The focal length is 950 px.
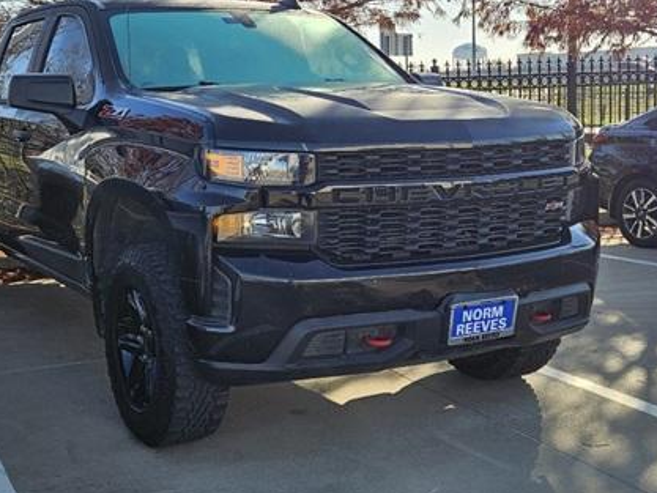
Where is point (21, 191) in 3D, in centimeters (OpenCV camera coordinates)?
(-166, -30, 503)

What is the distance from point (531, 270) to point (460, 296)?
1.30 feet

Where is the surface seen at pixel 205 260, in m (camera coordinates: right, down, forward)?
(-0.45, 0.05, 3.42)

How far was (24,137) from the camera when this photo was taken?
493 cm

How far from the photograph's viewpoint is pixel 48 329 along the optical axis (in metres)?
5.99

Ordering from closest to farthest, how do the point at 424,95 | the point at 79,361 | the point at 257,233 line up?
the point at 257,233 < the point at 424,95 < the point at 79,361

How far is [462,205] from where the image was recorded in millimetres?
3702

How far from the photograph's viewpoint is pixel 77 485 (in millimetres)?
3663

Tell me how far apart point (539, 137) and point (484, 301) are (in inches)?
29.9

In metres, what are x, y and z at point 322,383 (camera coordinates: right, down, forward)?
(-0.03, 0.70, 4.87)

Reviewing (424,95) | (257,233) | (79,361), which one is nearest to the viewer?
(257,233)

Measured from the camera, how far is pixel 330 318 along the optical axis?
3.43 metres

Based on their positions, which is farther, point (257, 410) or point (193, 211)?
point (257, 410)

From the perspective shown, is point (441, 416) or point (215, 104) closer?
point (215, 104)

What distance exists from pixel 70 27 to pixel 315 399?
232 cm

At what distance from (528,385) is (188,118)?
233 centimetres

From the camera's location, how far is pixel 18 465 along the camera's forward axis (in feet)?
12.7

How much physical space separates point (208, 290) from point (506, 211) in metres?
1.26

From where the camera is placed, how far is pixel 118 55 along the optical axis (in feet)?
14.5

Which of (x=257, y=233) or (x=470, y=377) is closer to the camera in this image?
(x=257, y=233)

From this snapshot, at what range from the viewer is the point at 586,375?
5034mm

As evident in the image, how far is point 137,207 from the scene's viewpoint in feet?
12.7

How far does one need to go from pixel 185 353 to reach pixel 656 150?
6216 millimetres
